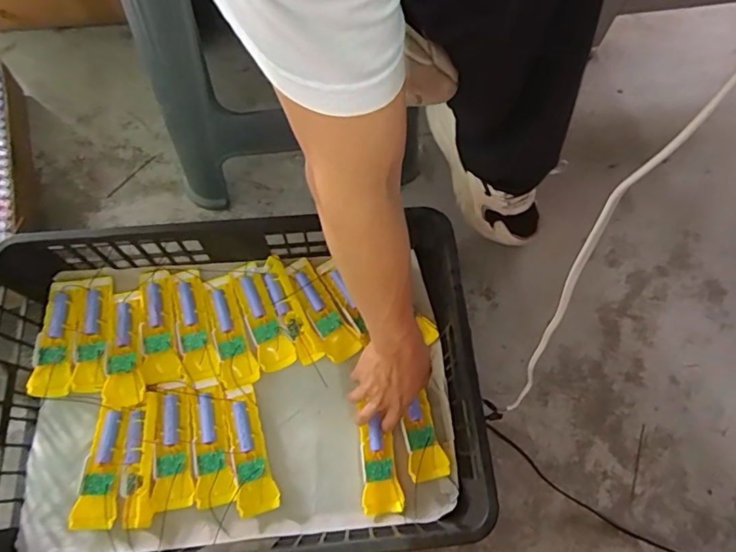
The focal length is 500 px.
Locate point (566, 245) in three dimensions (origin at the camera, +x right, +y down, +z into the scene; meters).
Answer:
(0.328, -0.050, 0.816)

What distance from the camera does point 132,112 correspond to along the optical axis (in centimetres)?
86.0

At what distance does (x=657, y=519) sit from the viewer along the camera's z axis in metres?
0.654

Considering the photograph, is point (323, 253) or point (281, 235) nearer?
point (281, 235)

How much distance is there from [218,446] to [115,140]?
54.2cm

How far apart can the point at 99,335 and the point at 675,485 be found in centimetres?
81.1

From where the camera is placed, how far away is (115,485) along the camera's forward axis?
60.7 cm

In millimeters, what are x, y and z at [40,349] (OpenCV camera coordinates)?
(-427, 96, 653)

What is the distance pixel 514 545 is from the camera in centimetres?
63.7

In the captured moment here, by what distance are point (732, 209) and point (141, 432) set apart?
0.973 metres

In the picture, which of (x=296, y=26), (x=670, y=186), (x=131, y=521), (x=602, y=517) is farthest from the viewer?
(x=670, y=186)

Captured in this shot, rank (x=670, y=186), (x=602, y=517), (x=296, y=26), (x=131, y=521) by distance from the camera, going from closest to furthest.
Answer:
(x=296, y=26), (x=131, y=521), (x=602, y=517), (x=670, y=186)

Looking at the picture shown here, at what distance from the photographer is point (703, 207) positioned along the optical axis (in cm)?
82.5

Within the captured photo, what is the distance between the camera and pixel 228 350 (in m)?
0.678

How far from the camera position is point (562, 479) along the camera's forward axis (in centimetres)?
66.9

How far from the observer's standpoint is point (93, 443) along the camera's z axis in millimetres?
618

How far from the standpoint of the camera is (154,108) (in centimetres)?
86.6

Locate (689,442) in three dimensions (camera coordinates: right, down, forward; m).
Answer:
(0.455, 0.235, 0.695)

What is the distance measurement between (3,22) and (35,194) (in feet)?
1.179

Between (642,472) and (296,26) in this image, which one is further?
(642,472)

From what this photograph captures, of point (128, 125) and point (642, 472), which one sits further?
point (128, 125)

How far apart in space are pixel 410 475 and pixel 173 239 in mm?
433

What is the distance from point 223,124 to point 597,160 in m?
0.630
